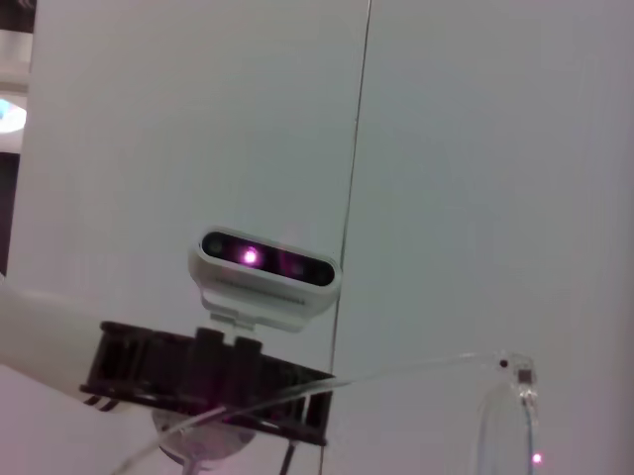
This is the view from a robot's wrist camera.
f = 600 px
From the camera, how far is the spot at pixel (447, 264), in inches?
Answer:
29.6 in.
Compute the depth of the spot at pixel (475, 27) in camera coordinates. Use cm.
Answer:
74.4 cm.
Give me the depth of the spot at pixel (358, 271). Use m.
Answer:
0.749 m.
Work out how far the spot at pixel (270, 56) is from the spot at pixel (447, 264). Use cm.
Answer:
34.1 cm.
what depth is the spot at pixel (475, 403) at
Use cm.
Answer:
74.7 cm.
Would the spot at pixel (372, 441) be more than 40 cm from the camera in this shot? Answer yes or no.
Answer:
Yes.
